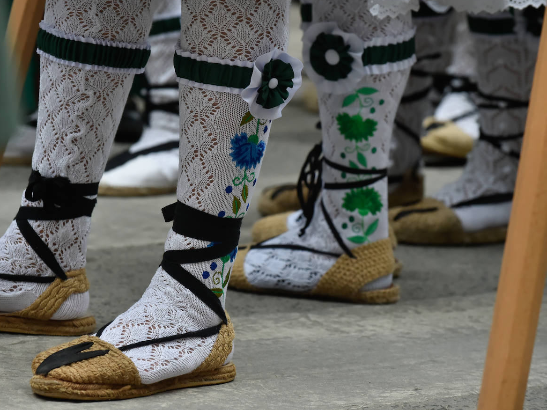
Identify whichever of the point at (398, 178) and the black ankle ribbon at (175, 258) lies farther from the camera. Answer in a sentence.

The point at (398, 178) sits farther back.

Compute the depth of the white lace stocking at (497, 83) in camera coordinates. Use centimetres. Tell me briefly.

About 190 centimetres from the camera.

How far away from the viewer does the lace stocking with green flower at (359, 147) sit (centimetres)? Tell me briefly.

Depth: 154 centimetres.

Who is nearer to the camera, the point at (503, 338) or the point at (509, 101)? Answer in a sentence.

The nearer one is the point at (503, 338).

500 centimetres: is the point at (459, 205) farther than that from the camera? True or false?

False.

